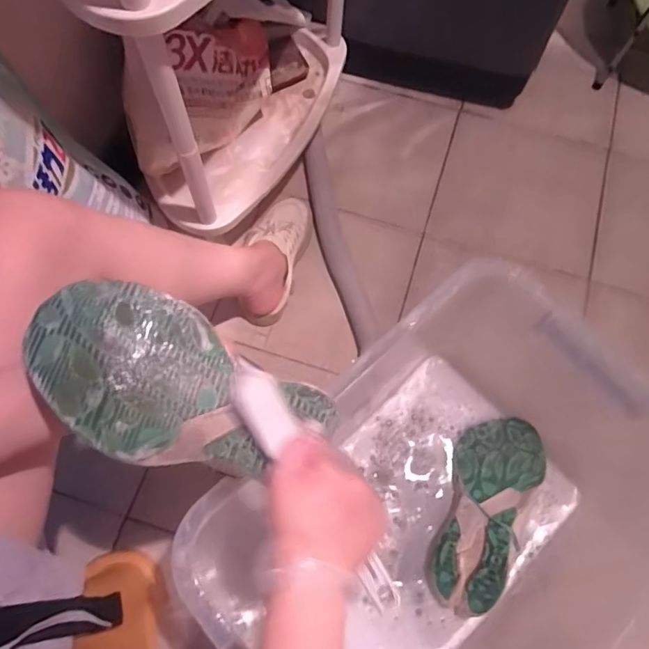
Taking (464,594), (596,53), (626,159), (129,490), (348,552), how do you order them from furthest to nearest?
(596,53) → (626,159) → (129,490) → (464,594) → (348,552)

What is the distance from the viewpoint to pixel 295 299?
868 millimetres

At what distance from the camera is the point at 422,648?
629 millimetres

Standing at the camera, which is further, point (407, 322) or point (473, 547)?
point (473, 547)

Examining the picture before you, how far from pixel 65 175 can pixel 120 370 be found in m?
0.42

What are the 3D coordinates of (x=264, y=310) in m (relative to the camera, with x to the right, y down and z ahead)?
(-0.095, -0.023, 0.817)

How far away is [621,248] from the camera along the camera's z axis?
3.101 ft

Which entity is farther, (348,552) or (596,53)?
(596,53)

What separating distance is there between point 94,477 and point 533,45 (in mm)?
1037

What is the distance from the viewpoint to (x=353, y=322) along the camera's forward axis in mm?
890

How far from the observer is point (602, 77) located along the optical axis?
1.05 metres

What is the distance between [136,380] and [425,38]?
2.936ft

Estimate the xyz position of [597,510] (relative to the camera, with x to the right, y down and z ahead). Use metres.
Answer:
(0.357, 0.243, 0.668)

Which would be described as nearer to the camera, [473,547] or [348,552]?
[348,552]

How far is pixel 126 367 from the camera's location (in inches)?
13.77

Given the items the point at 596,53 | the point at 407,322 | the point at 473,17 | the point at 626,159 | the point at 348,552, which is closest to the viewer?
the point at 348,552

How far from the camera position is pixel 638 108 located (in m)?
1.04

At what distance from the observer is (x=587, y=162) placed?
103.4 centimetres

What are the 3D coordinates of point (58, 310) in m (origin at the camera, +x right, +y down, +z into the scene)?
(-0.185, -0.009, 0.355)

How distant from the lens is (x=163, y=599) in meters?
0.71

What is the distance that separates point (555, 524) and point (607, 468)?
0.10 metres

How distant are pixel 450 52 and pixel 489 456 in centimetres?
74.6

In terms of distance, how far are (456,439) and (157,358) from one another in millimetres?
498
